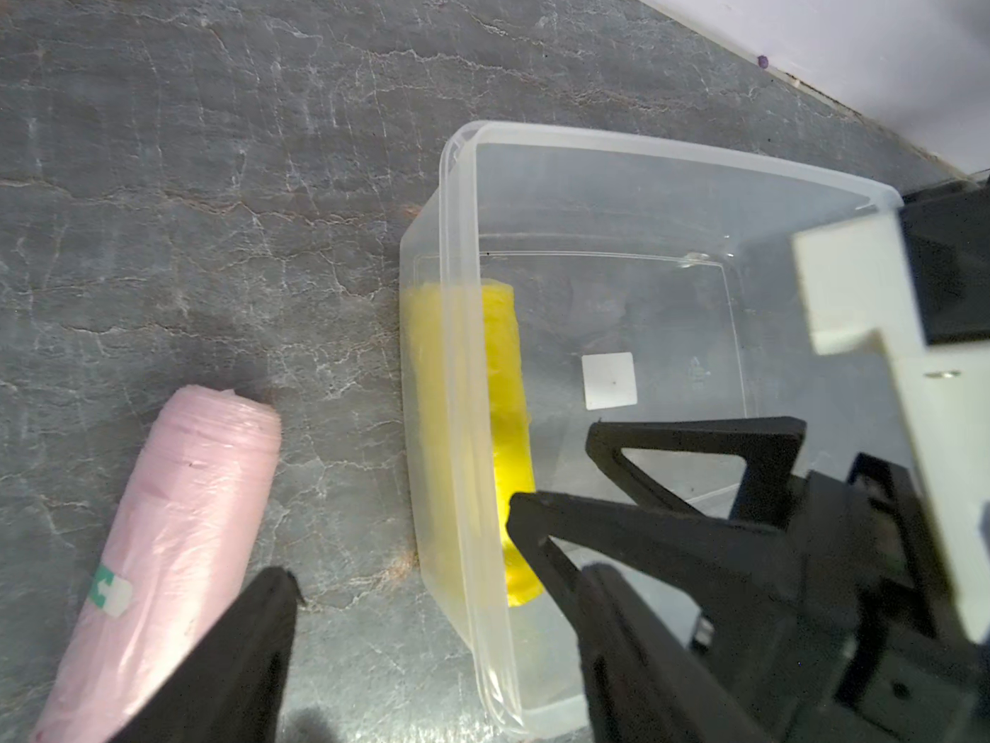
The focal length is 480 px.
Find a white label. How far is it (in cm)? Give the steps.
Position in the image: (610, 381)
Edge pixels: (607, 354), (612, 407)
Span in the image = √((612 - 607)² + (407 - 354)²) = 53 px
Real span ≈ 3.1 cm
Distance from the camera = focal length × real span / span in the image = 480 × 3.1 / 53 = 28.1 cm
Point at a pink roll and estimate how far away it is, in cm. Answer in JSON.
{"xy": [177, 550], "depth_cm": 15.5}
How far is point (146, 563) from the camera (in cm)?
15.2
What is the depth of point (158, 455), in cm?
16.3
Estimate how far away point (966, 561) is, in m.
0.103
